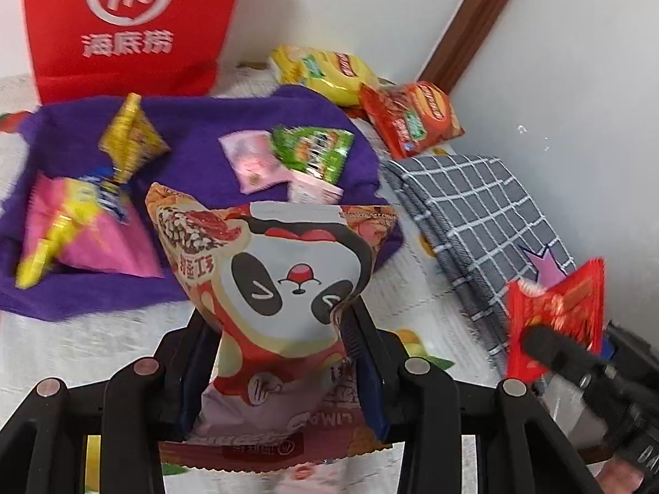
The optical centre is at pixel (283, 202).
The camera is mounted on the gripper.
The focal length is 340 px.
What translation vector, in cm, points from the camera to the green packet? Axes: x right, y down, z forward.
(3.2, -6.6, 33.5)
